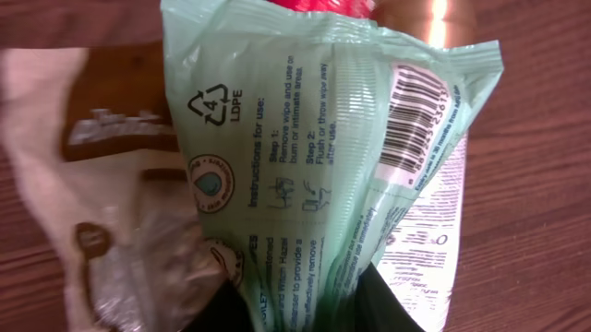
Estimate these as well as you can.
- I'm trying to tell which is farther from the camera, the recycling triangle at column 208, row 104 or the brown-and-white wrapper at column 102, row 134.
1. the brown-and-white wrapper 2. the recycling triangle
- 1
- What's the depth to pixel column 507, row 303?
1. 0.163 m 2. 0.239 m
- 2
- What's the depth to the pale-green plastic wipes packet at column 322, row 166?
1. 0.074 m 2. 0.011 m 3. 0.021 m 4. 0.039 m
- 1
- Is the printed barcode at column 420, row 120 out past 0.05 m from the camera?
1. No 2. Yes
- 2
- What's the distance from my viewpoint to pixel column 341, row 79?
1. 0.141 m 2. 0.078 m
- 2
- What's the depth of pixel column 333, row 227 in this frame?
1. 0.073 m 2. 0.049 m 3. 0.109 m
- 1
